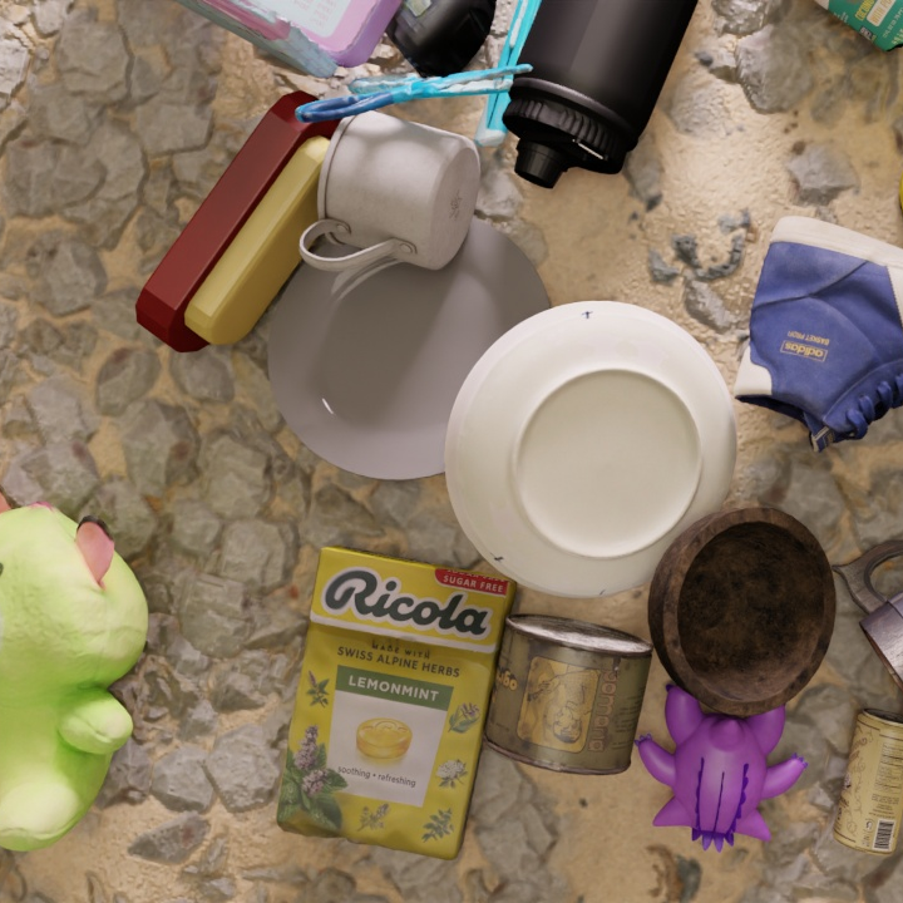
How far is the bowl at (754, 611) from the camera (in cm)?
68.9
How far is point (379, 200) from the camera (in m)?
0.642
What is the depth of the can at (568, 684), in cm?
68.3
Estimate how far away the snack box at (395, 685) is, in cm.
70.9
